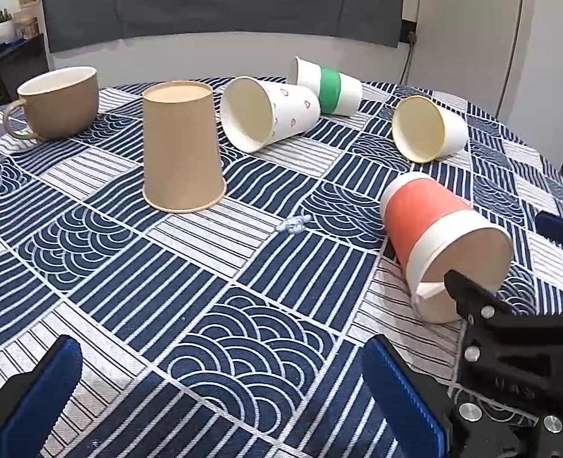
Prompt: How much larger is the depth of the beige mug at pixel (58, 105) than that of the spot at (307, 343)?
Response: 11.5 centimeters.

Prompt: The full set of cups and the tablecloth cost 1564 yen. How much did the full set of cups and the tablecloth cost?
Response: They cost 1564 yen.

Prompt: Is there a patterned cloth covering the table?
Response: Yes, the table is covered with a patterned cloth.

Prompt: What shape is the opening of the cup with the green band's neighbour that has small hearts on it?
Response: The opening of the heart-print cup is round.

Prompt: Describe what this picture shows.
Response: Several paper cups, most lying on their sides, and a brown mug sit on a blue and white patterned tablecloth, with dark gripper parts in the foreground.

